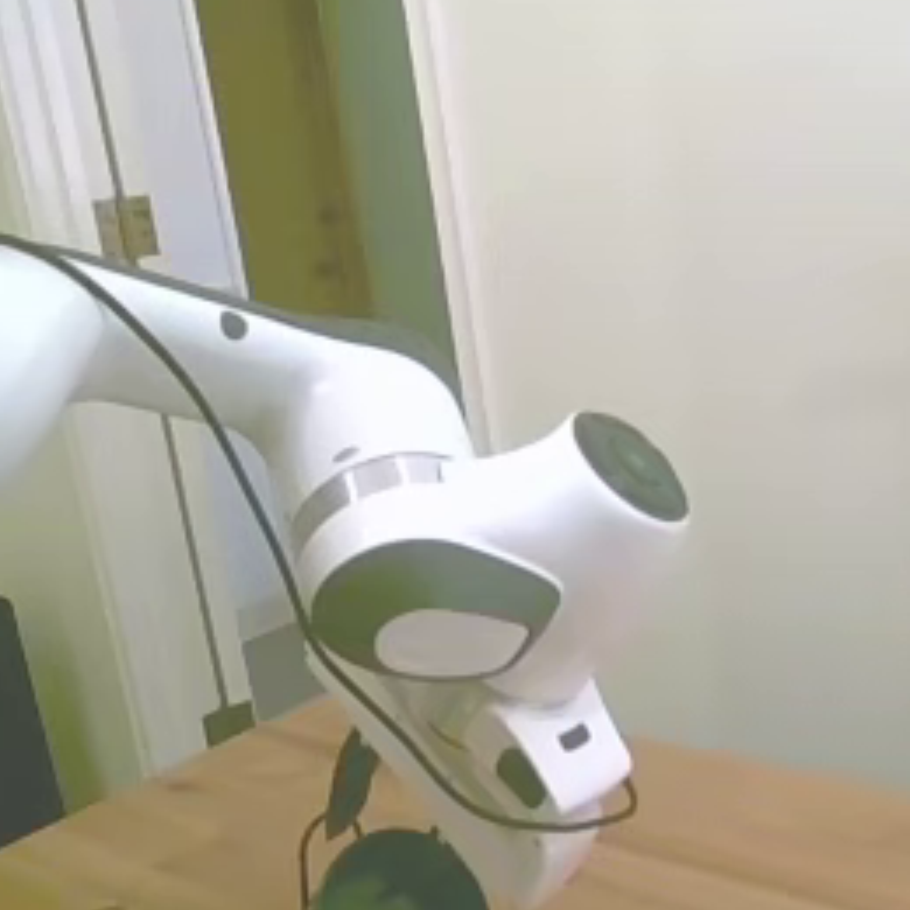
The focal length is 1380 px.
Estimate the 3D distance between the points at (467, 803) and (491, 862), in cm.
3.4
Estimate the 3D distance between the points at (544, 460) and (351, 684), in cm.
22.9
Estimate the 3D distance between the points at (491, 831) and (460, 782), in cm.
3.1
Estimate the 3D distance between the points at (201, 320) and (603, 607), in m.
0.219
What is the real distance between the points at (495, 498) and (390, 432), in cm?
5.8
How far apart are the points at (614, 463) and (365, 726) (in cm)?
25.3
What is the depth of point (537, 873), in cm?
70.8
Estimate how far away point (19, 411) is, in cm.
46.7
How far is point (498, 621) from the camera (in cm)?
59.7
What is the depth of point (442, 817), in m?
0.751
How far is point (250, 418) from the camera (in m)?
0.645
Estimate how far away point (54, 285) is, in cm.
51.3
